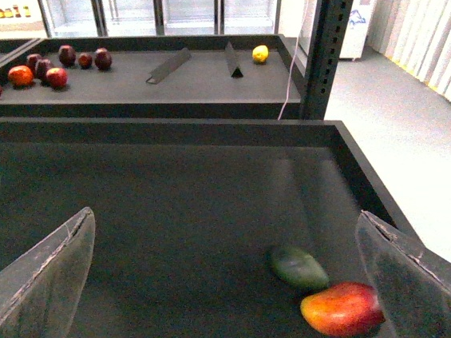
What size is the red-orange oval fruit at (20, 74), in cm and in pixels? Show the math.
True size ≈ 8.1 cm
Edges: (20, 65), (20, 86)
Size in pixels = 86 - 65 = 21 px
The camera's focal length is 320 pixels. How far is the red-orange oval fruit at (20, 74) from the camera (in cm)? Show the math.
Distance from the camera = focal length · true size / size in pixels = 320 · 8.1 / 21 = 123.4 cm
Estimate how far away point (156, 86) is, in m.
1.187
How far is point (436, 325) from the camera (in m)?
0.071
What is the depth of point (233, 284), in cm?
51.8
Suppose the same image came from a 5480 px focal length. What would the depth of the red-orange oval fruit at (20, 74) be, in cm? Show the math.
Distance from the camera = focal length · true size / size in pixels = 5480 · 8.1 / 21 = 2113.7 cm
